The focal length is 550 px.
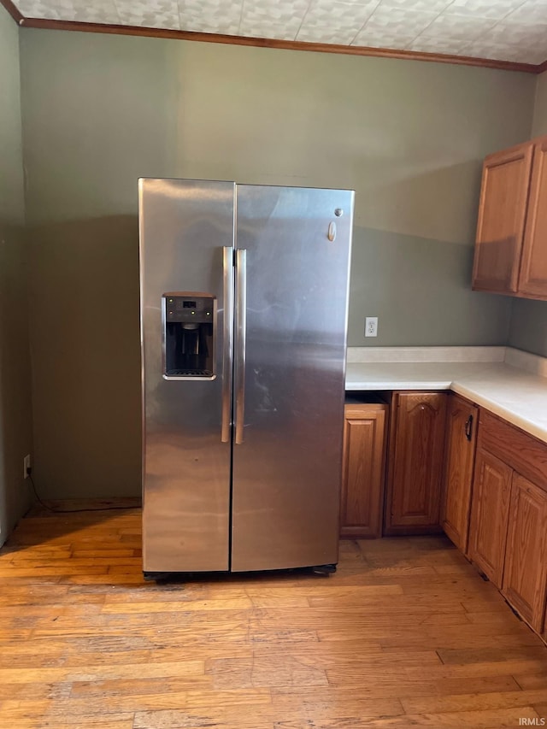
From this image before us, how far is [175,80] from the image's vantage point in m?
2.80

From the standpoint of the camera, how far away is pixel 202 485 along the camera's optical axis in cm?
233

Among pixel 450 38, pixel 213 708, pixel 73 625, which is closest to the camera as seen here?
pixel 213 708

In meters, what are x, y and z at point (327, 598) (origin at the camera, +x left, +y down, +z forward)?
(-0.23, 1.00, 2.33)

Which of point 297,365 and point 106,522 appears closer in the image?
point 297,365

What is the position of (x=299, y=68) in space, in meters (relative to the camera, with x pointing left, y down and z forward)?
(-0.14, -1.54, 2.85)

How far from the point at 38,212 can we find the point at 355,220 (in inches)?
66.0

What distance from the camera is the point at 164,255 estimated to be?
214 cm

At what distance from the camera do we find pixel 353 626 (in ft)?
7.06

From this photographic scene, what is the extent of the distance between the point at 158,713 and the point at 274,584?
2.64 ft

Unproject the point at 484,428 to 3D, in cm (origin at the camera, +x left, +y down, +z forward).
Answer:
(-91, 28, 236)

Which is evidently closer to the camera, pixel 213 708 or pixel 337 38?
pixel 213 708

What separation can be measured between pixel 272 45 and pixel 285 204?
1.17m

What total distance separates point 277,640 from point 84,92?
2.69 m

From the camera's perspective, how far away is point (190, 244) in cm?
215

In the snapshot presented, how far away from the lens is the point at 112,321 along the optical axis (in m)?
2.96

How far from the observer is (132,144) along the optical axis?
2.83 meters

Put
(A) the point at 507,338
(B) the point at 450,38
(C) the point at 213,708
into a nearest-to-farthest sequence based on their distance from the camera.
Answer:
(C) the point at 213,708
(B) the point at 450,38
(A) the point at 507,338

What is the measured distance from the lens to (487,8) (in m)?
2.36

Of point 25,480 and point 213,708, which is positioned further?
point 25,480

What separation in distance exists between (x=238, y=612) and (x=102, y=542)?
33.8 inches

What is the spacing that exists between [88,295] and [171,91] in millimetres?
1136

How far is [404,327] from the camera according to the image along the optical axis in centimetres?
313
